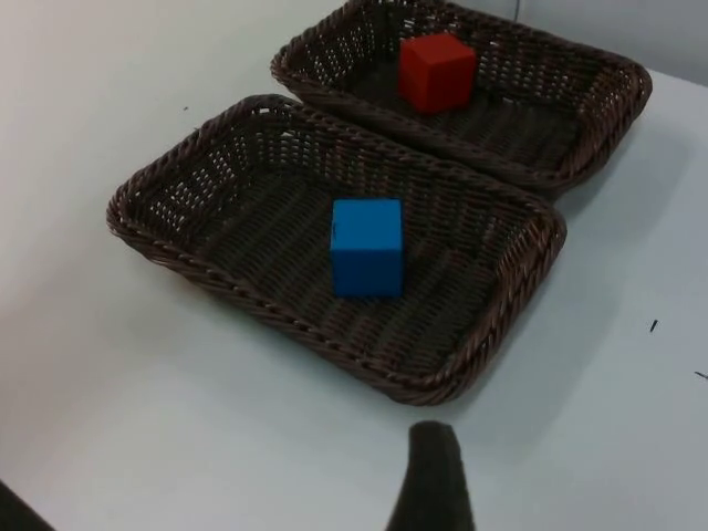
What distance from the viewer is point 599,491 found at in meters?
0.399

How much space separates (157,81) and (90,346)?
1.116 feet

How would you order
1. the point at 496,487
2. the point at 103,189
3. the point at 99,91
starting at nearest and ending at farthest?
1. the point at 496,487
2. the point at 103,189
3. the point at 99,91

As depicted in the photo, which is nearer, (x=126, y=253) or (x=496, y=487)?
(x=496, y=487)

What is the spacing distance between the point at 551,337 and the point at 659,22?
0.412 metres

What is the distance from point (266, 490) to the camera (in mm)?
403

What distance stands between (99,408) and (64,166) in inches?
10.60

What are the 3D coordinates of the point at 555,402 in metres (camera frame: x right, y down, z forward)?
(0.132, 0.076, 0.439)

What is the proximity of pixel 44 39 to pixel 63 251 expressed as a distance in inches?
13.86

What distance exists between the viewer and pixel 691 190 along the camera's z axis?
0.572m

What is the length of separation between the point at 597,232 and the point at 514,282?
154mm

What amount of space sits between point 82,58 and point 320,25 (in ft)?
0.925

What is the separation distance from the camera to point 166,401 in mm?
446

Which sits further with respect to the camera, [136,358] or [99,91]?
[99,91]

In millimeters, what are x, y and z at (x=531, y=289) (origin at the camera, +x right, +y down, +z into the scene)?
(112, 3, 423)

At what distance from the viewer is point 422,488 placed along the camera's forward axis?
0.090 metres

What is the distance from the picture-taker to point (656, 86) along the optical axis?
2.214ft

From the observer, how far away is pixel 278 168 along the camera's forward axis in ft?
1.908

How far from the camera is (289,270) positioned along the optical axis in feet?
1.664

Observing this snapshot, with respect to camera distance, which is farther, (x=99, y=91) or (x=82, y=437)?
(x=99, y=91)

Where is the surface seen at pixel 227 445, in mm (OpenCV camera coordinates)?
(-78, 101, 423)

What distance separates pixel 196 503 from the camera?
15.69 inches

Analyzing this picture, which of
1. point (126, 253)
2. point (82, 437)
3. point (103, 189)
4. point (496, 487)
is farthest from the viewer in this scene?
point (103, 189)
